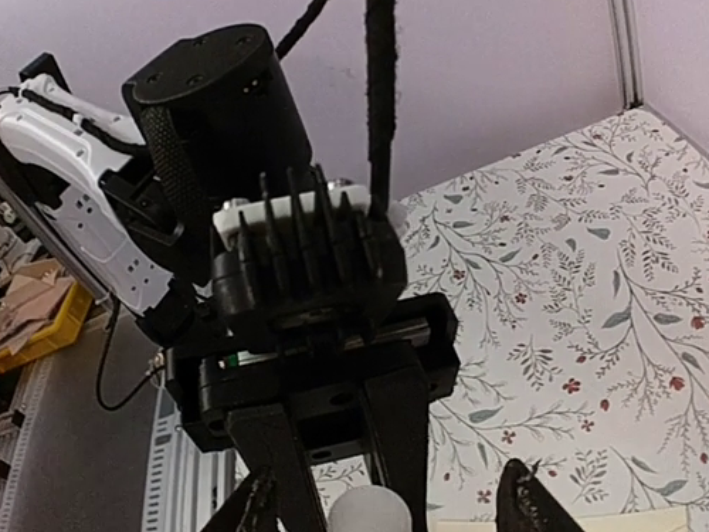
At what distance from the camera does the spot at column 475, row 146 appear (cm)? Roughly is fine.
75

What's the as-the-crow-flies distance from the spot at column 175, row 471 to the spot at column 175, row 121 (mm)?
525

